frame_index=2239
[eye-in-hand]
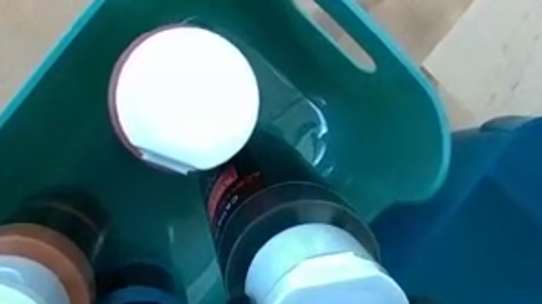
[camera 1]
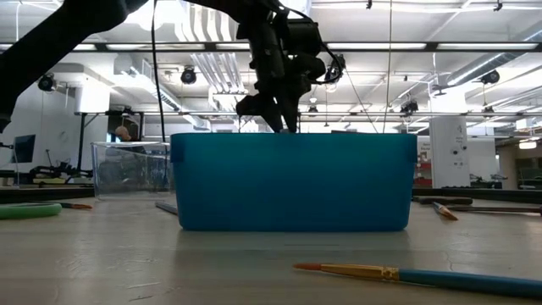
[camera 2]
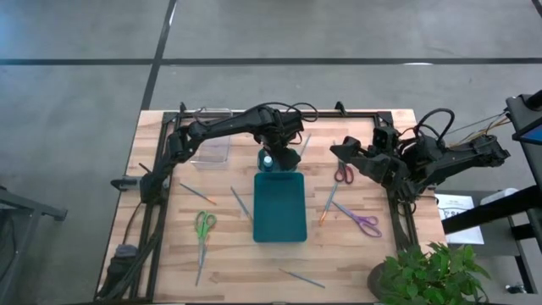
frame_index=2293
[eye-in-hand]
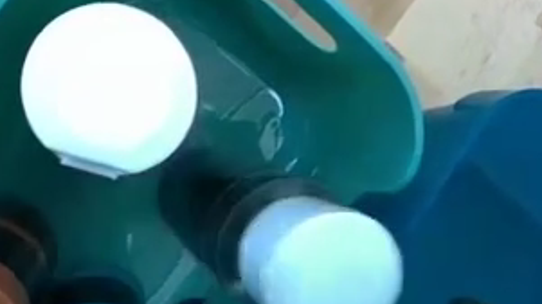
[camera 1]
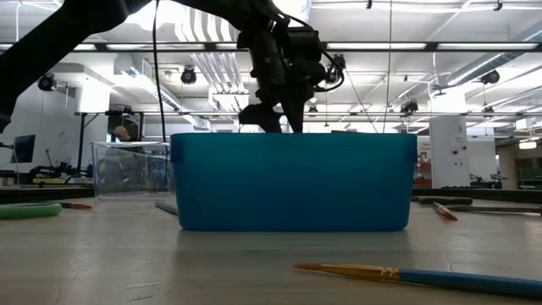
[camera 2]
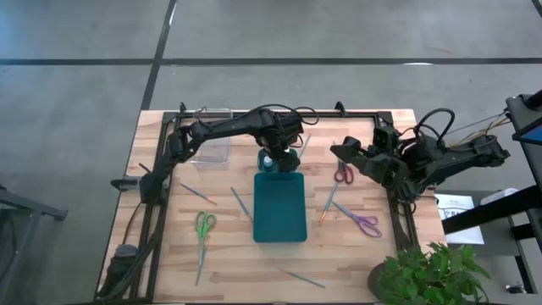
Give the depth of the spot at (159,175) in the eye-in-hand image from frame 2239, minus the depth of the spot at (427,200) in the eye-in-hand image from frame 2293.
0.060 metres
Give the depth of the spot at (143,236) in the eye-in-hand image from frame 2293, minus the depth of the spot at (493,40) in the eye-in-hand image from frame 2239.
-0.038 metres
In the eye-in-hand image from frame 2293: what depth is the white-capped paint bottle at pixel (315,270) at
0.102 metres
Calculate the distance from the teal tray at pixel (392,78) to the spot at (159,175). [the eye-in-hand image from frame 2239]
0.088 metres
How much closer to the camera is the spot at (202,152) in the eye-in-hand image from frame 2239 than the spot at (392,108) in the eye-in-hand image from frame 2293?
0.045 metres
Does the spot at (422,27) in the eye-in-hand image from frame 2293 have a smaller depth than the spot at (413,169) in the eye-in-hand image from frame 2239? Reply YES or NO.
NO
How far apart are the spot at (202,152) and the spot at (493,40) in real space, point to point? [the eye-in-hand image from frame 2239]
0.163 metres
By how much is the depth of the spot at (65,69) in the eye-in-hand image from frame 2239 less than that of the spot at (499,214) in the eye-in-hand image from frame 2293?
0.079 metres
